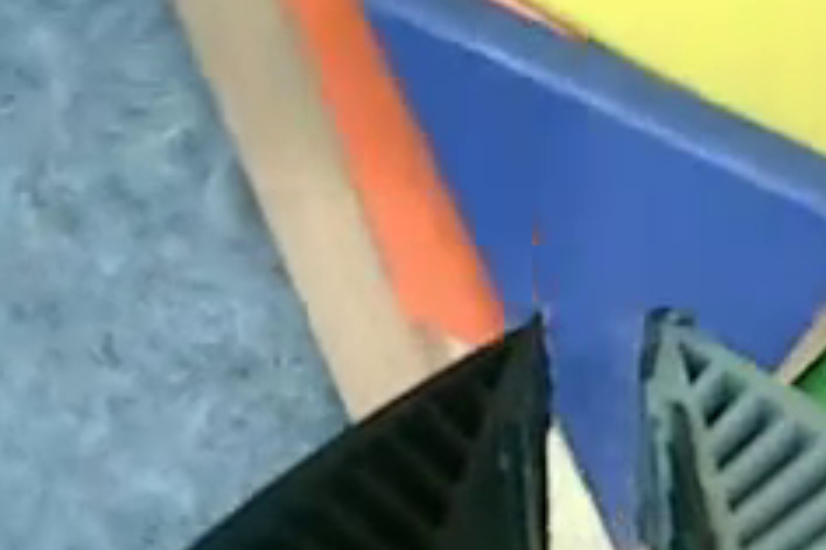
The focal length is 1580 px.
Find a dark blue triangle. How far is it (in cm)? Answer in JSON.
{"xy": [617, 201], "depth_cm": 13.4}
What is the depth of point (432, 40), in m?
0.128
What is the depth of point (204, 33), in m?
0.135
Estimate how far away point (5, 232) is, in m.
0.158
